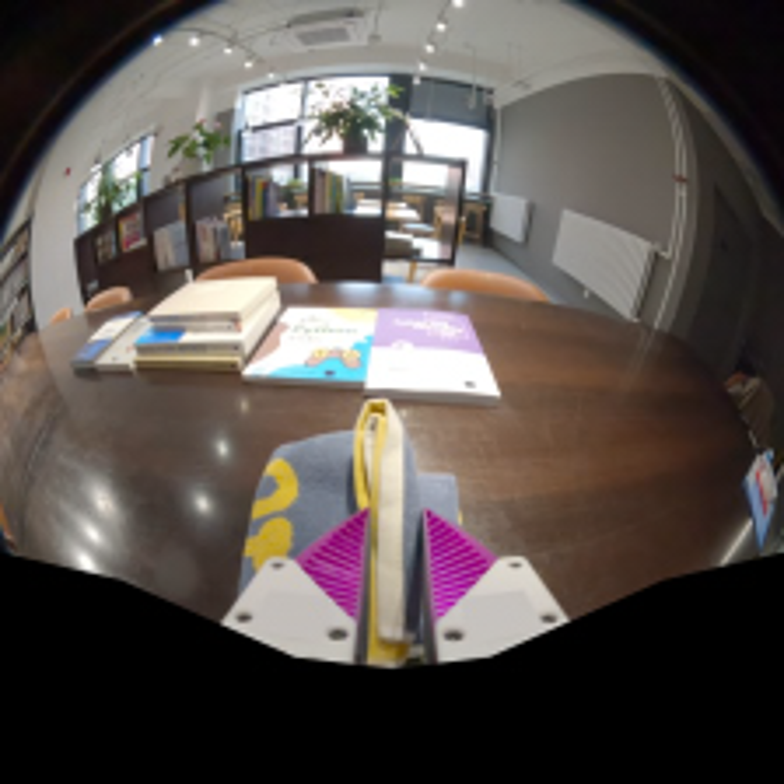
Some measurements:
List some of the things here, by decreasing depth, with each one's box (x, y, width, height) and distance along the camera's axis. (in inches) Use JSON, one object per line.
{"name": "green potted plant", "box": [284, 178, 20, 32], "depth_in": 168.0}
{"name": "white radiator", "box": [490, 192, 42, 50], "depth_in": 155.9}
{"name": "white radiator", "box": [553, 210, 101, 108], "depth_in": 75.2}
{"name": "orange chair", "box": [424, 270, 126, 31], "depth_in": 32.0}
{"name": "orange chair", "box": [196, 256, 122, 28], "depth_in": 31.5}
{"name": "blue and yellow book", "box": [242, 308, 136, 80], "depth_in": 18.8}
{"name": "purple book", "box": [364, 308, 136, 98], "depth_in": 18.7}
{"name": "stack of books", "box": [133, 276, 147, 95], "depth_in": 16.9}

